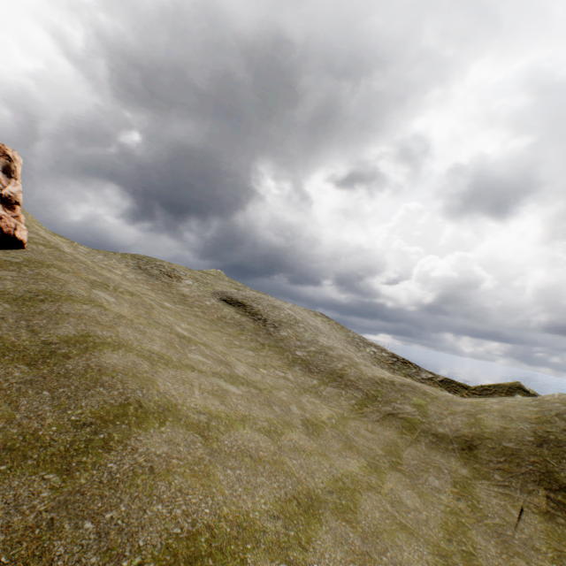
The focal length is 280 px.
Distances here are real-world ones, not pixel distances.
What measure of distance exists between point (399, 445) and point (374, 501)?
6.34 meters

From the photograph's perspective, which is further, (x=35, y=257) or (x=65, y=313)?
(x=35, y=257)

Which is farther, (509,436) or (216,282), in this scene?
(216,282)

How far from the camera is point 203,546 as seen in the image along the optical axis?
4617 mm

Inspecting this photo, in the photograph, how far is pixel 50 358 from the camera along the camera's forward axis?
7.13 metres

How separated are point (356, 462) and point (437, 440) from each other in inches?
271

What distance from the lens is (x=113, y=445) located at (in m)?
5.59

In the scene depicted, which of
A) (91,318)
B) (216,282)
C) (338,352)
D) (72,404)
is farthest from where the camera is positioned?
(216,282)

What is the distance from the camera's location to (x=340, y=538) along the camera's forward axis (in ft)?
23.0

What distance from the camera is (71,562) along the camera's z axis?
387 cm

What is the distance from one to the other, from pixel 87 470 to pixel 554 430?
70.2ft

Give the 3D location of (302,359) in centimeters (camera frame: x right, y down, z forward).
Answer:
(157, 632, 2338)

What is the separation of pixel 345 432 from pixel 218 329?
45.5 ft

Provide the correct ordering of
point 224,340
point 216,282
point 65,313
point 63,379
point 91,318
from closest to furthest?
point 63,379 → point 65,313 → point 91,318 → point 224,340 → point 216,282

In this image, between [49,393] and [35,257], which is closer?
[49,393]

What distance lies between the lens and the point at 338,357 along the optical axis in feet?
83.1

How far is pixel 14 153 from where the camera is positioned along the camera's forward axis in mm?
15367

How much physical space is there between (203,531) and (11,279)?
34.2 feet

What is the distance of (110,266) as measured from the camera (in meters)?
30.6

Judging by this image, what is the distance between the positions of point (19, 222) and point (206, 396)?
11.4 m

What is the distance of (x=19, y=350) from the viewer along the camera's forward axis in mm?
7012

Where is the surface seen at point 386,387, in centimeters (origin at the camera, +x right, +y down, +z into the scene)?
(764, 777, 2098)

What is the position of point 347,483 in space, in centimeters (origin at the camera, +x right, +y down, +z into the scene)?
(218, 682, 963)
